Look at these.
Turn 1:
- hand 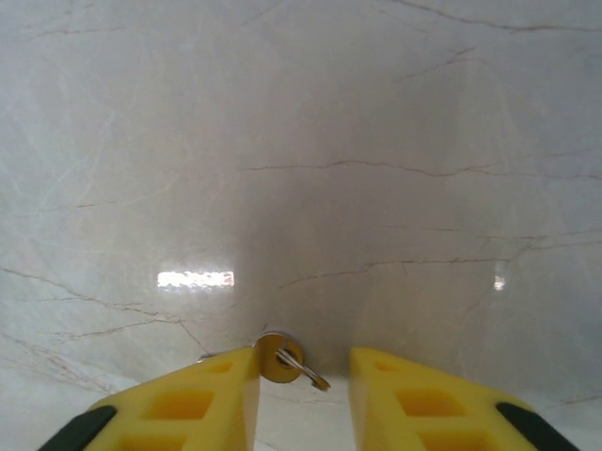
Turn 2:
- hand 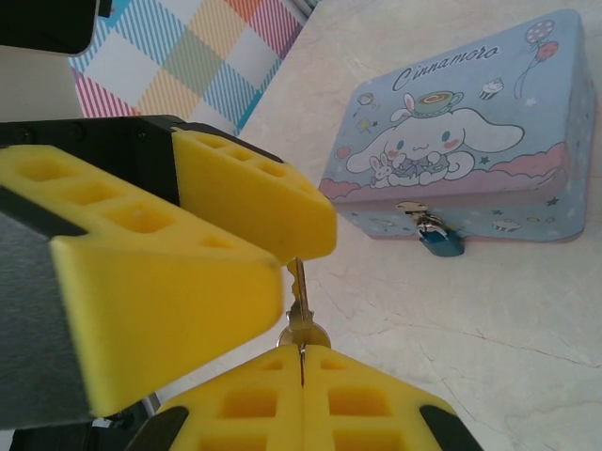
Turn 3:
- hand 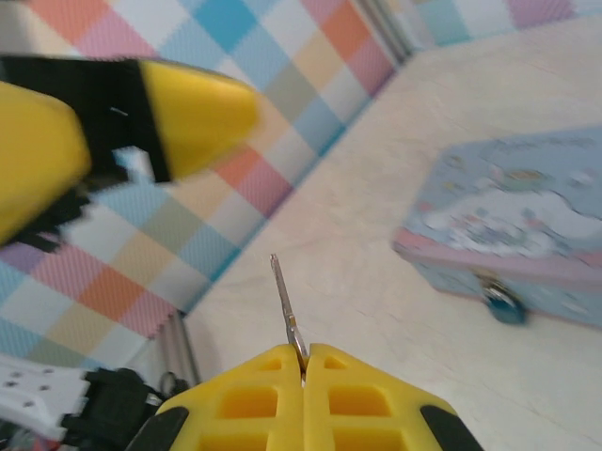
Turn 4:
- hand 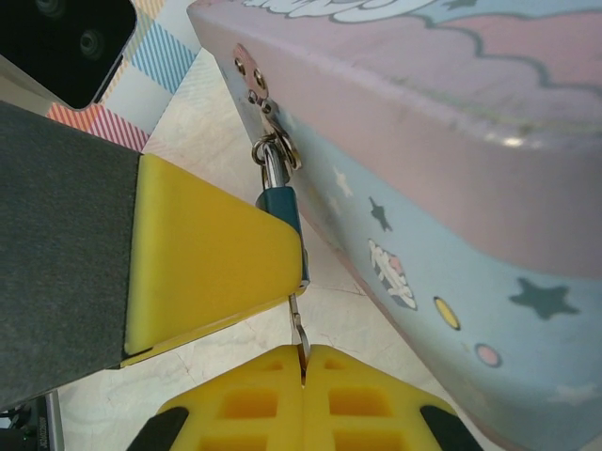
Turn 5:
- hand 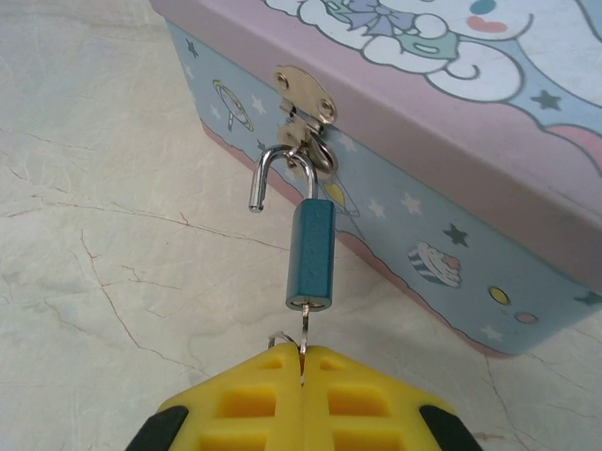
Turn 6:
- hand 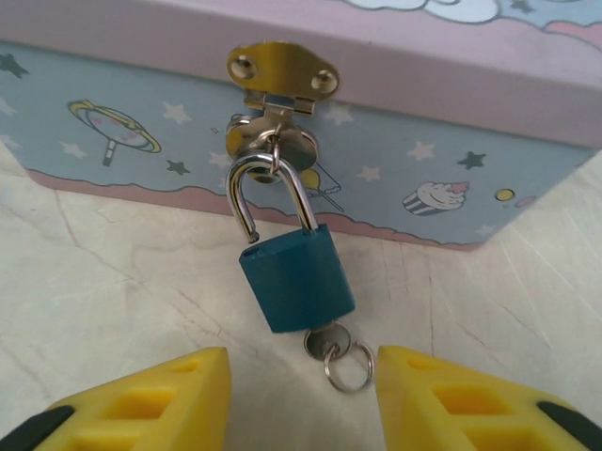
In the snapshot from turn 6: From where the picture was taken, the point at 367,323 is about 11.7 cm away.
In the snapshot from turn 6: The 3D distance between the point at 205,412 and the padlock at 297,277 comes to 3.6 cm.
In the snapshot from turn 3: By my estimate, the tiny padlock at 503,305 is 28.2 cm from the camera.
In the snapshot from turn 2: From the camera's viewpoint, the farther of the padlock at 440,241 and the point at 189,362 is the padlock at 440,241.
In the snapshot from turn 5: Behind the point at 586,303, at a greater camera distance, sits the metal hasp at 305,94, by 2.2 cm.
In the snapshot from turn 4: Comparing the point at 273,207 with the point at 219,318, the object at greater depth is the point at 273,207.
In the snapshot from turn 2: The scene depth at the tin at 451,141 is 24.0 cm.
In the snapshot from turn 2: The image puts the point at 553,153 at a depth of 19.0 cm.
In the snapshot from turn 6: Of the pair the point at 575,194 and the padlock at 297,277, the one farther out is the point at 575,194.
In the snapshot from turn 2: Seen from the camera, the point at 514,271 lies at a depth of 25.0 cm.
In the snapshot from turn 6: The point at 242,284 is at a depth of 11.8 cm.
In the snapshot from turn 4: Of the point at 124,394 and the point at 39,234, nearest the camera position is the point at 39,234.
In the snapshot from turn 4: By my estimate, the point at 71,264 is 6.2 cm from the camera.
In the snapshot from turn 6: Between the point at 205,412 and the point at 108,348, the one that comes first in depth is the point at 205,412.
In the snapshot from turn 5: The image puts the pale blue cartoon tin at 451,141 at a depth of 7.0 cm.
